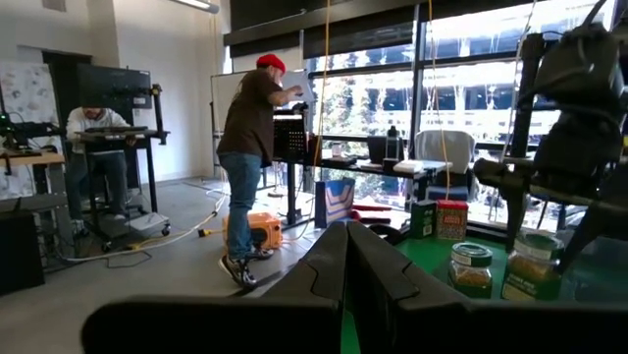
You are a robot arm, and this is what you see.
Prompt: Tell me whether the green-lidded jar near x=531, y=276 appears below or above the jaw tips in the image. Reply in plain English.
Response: In the image, the green-lidded jar near x=531, y=276 is below the jaw tips.

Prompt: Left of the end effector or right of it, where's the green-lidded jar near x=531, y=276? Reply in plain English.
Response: The answer is right.

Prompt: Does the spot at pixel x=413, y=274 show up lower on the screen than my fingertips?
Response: Yes.

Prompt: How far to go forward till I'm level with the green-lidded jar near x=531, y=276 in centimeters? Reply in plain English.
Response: The green-lidded jar near x=531, y=276: 18.5 cm.

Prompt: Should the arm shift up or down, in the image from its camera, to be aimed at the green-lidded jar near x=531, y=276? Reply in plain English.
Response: Shift down, then it points at the green-lidded jar near x=531, y=276.

